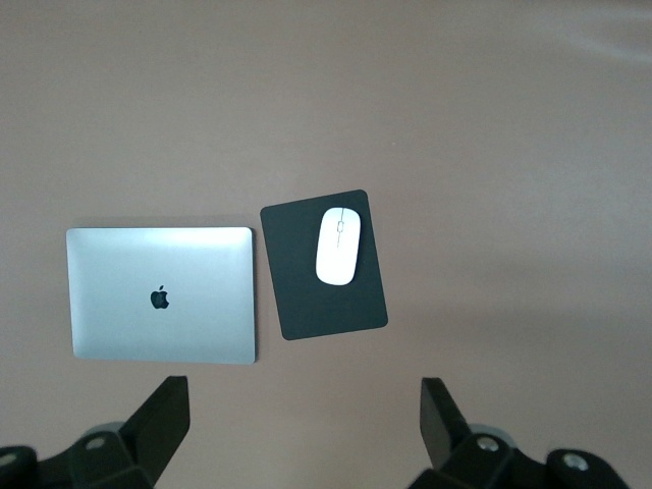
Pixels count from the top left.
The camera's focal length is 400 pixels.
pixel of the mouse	(336, 247)
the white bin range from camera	not found
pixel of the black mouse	not in frame
